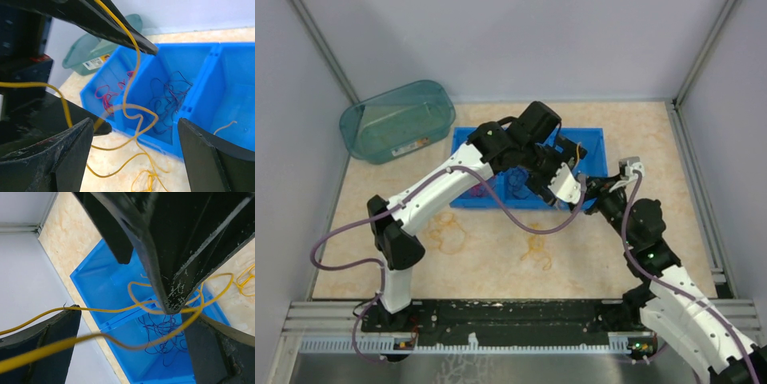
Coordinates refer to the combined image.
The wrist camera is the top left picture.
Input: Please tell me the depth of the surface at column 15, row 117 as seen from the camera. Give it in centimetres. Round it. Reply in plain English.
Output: The z-distance from the camera to the surface at column 15, row 117 is 15cm.
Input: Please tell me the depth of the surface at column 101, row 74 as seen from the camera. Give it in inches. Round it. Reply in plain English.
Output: The estimated depth of the surface at column 101, row 74 from the camera is 20in.
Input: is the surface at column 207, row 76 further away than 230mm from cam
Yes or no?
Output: Yes
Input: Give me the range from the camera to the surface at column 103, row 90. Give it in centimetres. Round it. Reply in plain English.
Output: In camera coordinates, the surface at column 103, row 90 has a depth of 52cm.
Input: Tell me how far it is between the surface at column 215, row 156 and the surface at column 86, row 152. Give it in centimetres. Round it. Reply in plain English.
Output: distance from the surface at column 215, row 156 to the surface at column 86, row 152 is roughly 9cm
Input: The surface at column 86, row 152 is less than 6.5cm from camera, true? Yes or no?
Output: No
